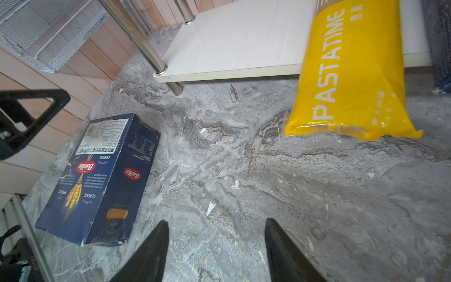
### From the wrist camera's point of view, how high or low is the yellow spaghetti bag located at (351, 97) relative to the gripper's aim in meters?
up by 0.058 m

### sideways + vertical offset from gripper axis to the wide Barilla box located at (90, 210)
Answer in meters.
left by 0.175 m / down by 0.101 m

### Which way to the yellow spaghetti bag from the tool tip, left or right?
right

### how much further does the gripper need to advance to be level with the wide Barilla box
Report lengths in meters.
about 0.098 m

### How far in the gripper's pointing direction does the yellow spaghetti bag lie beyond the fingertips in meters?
about 0.066 m

